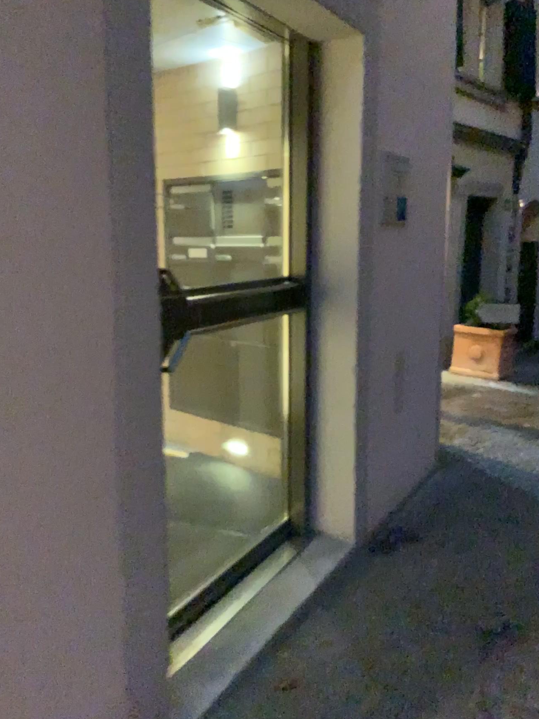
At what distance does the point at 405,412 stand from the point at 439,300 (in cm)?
78

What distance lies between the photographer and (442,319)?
13.0 feet

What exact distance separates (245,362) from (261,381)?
4.5 inches

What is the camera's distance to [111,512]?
4.76 ft

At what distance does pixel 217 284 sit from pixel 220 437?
5.96 feet

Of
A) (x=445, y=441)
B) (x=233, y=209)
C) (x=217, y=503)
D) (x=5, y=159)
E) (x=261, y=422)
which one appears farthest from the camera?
(x=445, y=441)

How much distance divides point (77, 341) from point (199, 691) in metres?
1.20

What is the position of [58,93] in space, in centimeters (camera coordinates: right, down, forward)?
(-38, -48, 121)

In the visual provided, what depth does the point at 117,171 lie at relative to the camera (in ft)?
4.51

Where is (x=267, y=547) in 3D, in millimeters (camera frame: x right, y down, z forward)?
(-7, 765, 2772)

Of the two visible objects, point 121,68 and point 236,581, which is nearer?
point 121,68

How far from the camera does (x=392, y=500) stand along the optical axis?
3.34 meters

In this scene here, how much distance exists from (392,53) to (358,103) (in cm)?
56

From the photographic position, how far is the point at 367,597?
2.58 m

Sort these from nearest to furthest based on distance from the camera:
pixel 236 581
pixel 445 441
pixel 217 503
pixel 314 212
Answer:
pixel 236 581 < pixel 314 212 < pixel 217 503 < pixel 445 441

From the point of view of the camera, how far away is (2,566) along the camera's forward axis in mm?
1193

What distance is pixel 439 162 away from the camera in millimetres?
3207

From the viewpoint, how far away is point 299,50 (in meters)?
2.58

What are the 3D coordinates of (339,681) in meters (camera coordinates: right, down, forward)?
(0.21, 0.98, 2.09)

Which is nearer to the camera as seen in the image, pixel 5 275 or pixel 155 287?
pixel 5 275

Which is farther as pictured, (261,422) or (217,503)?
(217,503)

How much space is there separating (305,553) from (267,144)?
170cm

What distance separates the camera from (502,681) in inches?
83.8
